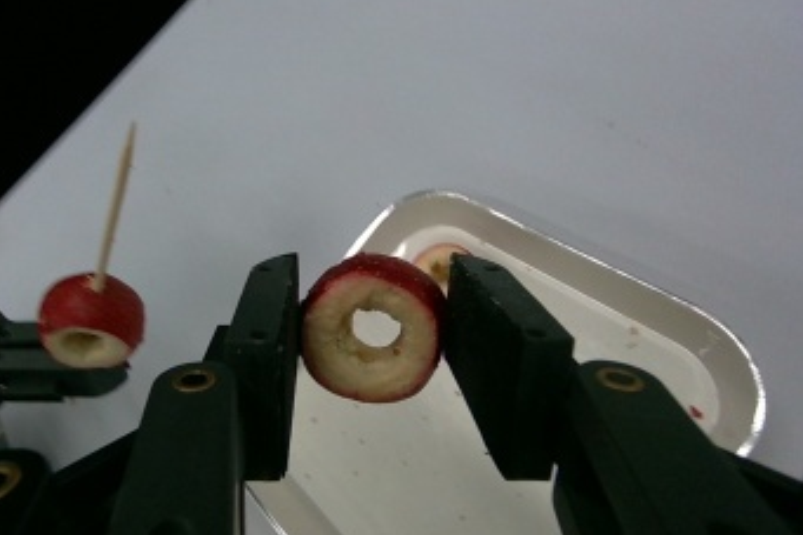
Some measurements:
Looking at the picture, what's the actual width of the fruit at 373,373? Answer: ~1 inch
